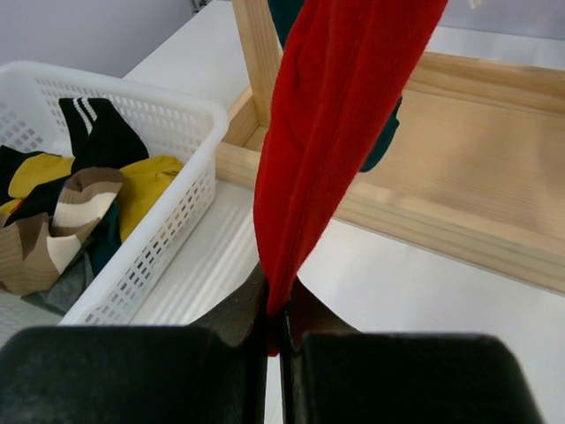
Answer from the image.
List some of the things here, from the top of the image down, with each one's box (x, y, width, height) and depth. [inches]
wooden frame: [216, 0, 349, 293]; 14.3 in
white plastic basket: [0, 62, 229, 263]; 13.7 in
yellow cloth: [9, 154, 65, 44]; 16.4 in
yellow cloth: [117, 155, 66, 87]; 13.3 in
brown striped cloth: [0, 168, 124, 127]; 11.8 in
yellow cloth: [0, 199, 22, 20]; 14.9 in
dark green cloth: [87, 201, 34, 75]; 12.2 in
gray cloth: [21, 253, 73, 62]; 12.3 in

